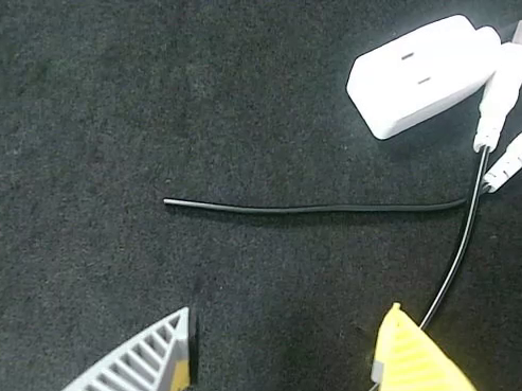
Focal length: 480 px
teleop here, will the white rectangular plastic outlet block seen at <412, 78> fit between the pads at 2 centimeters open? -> No
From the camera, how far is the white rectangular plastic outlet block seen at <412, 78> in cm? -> About 18 centimeters
